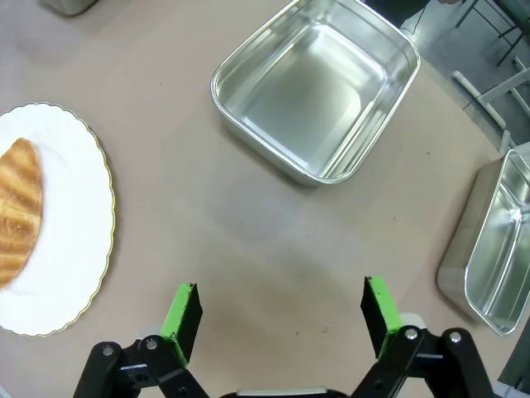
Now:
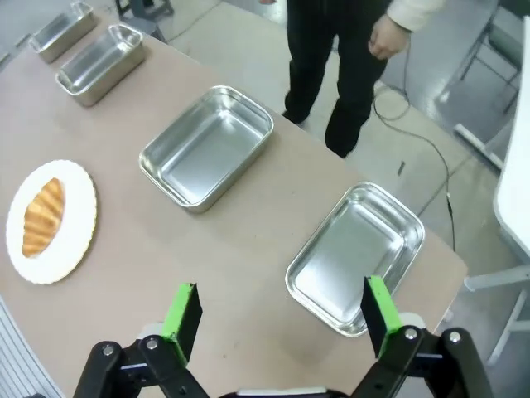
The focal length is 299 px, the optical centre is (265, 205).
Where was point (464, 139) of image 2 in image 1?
[461, 86]
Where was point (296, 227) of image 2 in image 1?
[437, 202]
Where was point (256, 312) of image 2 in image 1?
hidden
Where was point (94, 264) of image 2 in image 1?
[124, 293]
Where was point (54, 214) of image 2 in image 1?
[29, 209]
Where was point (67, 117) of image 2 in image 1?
[36, 37]
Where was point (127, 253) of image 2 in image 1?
[188, 266]
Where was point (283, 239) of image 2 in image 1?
[426, 219]
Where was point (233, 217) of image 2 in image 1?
[362, 190]
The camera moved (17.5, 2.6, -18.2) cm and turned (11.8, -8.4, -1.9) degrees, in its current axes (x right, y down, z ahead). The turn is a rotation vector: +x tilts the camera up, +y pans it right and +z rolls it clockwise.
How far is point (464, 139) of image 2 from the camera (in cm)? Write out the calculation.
Match in image 1: (461, 86)
Lens distortion: too large to triangulate
Estimated depth ≈ 151.7 cm
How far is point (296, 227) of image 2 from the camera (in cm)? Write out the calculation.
Match in image 1: (437, 202)
Lens distortion: too large to triangulate
Estimated depth ≈ 42.7 cm
